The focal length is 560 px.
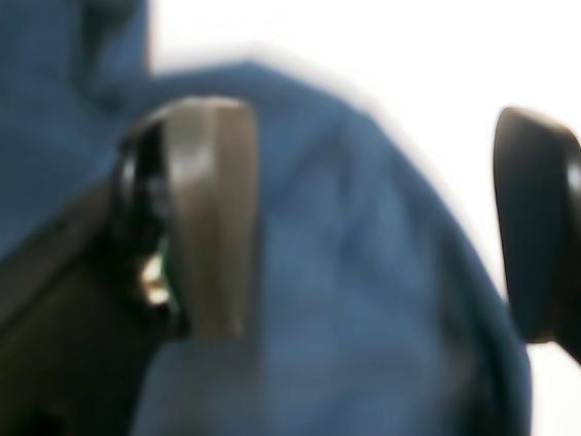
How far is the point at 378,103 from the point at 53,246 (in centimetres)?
10.5

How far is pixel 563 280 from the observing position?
7.9cm

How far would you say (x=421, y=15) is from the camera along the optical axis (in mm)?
159

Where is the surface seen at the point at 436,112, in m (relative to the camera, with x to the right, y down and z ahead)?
(0.044, -0.032, 0.163)

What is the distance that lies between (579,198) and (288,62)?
0.333ft

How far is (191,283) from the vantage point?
3.66 inches

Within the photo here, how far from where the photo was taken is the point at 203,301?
0.313 ft

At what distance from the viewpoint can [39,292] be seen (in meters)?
0.072

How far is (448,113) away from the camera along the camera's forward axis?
163 millimetres

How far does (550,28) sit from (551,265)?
0.114m

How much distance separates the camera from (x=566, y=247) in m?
0.076

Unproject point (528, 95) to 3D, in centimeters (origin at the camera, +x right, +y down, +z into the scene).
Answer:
(7.4, -3.8, 16.4)

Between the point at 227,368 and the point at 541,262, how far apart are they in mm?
95

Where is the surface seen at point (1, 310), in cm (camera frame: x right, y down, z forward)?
(-3.2, 1.0, 6.9)

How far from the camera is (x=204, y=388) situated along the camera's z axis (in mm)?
154

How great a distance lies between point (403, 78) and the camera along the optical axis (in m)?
0.161
